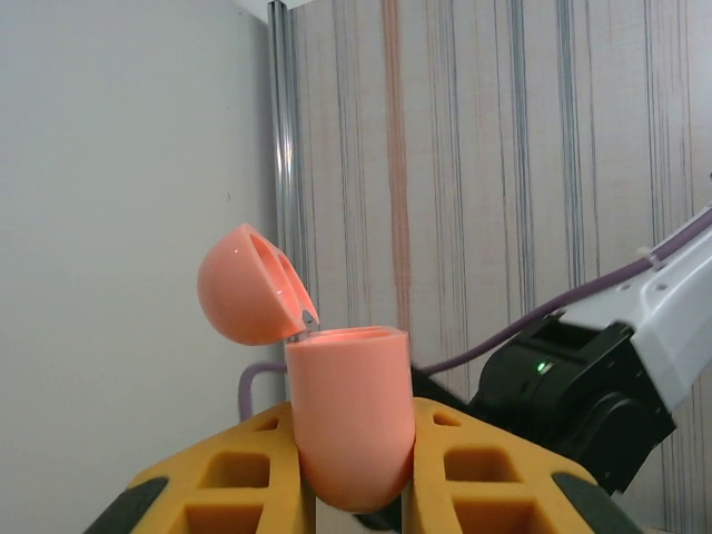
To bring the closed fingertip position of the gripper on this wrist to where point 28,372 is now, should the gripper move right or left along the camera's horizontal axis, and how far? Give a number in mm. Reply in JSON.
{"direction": "left", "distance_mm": 422}

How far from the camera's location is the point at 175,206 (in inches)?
29.82

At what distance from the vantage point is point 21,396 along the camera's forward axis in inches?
21.77

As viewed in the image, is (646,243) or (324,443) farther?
(646,243)

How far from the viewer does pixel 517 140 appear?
0.72m

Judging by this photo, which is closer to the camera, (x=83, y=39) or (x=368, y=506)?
(x=368, y=506)

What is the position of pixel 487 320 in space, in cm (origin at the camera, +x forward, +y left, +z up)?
(75.8, -23.8, -9.9)

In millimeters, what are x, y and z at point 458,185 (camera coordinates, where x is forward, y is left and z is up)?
(775, -192, 141)

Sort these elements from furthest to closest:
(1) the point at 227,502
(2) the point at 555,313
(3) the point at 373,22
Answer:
1. (3) the point at 373,22
2. (2) the point at 555,313
3. (1) the point at 227,502

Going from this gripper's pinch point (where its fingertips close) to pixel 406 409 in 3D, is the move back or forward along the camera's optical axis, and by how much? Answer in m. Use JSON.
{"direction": "back", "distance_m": 0.023}

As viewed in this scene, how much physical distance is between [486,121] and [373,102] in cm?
22.7

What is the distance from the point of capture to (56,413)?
58.8 cm

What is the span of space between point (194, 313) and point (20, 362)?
0.28 m

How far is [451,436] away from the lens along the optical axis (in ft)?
0.25

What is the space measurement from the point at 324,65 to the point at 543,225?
54.4 centimetres

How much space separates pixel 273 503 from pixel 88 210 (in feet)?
2.24

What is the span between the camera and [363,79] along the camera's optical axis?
2.808 feet

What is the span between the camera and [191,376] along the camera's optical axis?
78.6cm

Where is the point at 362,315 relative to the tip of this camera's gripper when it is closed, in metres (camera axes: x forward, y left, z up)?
(0.782, -0.021, -0.069)

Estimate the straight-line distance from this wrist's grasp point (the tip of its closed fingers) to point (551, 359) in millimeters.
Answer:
168

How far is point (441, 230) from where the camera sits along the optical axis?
2.603 feet

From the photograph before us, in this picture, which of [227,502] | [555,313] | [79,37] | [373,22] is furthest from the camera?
[373,22]

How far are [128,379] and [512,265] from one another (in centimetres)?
65.4

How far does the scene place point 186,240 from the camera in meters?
0.78

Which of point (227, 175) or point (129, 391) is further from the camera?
point (227, 175)

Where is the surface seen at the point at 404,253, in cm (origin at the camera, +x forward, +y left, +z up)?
(82.9, -10.1, 2.1)

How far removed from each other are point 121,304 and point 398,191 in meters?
0.52
